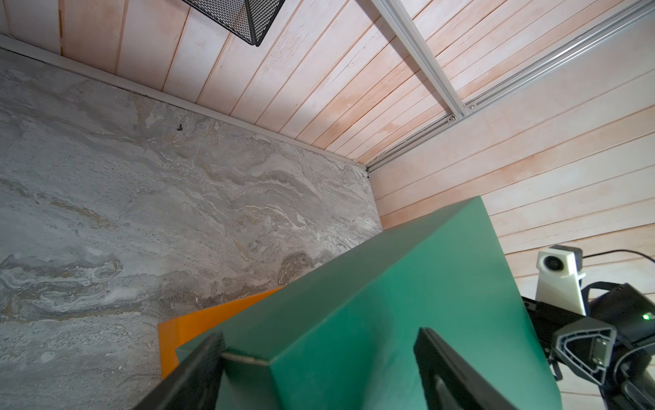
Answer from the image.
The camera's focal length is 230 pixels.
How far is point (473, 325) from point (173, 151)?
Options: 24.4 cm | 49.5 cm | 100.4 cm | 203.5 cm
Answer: 49.5 cm
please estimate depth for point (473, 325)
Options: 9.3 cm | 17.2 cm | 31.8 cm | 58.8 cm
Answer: 17.2 cm
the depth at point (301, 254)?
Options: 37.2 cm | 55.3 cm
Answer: 55.3 cm
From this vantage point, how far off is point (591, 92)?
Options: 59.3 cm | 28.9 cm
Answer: 59.3 cm
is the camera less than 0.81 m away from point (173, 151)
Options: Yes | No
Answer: Yes
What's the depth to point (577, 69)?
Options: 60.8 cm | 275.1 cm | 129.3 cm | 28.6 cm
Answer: 60.8 cm
